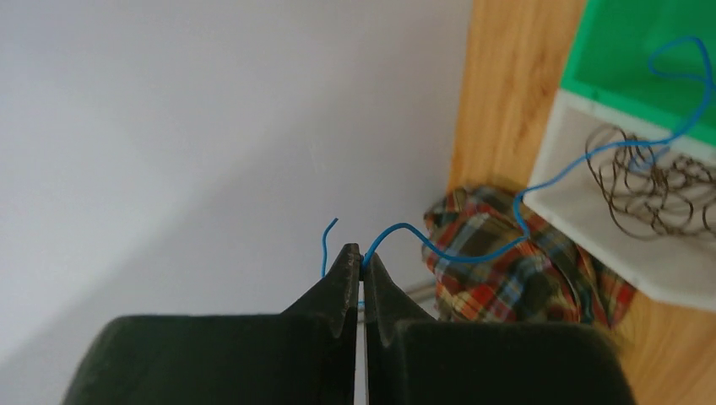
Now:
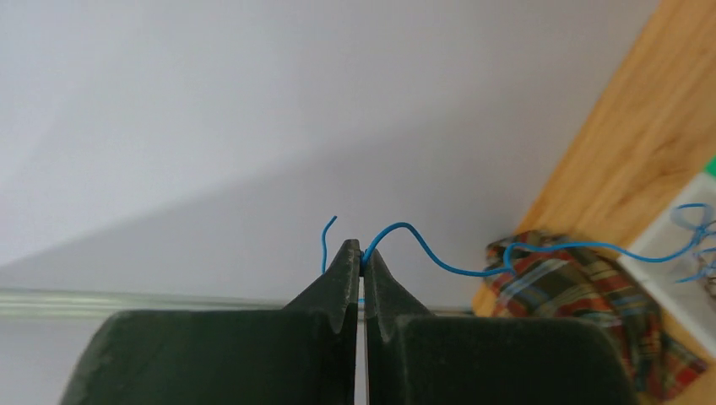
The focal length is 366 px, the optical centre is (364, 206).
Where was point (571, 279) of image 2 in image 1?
[494, 232]
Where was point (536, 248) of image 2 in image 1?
[462, 207]
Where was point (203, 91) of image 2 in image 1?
[39, 185]
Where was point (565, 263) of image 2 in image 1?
[487, 216]
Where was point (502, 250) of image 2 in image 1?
[438, 217]
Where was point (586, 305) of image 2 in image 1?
[516, 253]
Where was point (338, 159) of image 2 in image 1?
[225, 194]
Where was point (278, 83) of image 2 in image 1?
[117, 146]
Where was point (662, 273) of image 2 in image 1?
[563, 205]
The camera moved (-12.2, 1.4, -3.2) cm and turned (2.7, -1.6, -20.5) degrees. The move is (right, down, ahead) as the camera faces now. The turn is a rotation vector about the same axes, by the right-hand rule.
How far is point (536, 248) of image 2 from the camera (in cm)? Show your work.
Same point in image 1: (462, 207)
Lens distortion: small
With the camera's turn undone = (462, 207) rotated by (-2.7, 1.6, 20.5) degrees = (463, 260)
Parallax in x = 463 - 536 = -73 px
Pixels from centre = 463 - 364 = 99 px
Depth = (focal length * move right - pixels from centre * move ahead) / parallax = (366 * (-12.2) - 99 * (-3.2)) / (-73) = (-4465.2 - (-316.8)) / (-73) = -4148.4 / (-73) = 56.8 cm
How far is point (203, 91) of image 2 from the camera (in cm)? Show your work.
Same point in image 1: (39, 185)
Lens distortion: small
With the camera's turn undone = (39, 185) rotated by (-2.7, 1.6, 20.5) degrees = (83, 95)
Parallax in x = 83 - 203 = -120 px
Pixels from centre = 83 - 364 = -281 px
Depth = (focal length * move right - pixels from centre * move ahead) / parallax = (366 * (-12.2) - (-281) * (-3.2)) / (-120) = (-4465.2 - 899.2) / (-120) = -5364.4 / (-120) = 44.7 cm
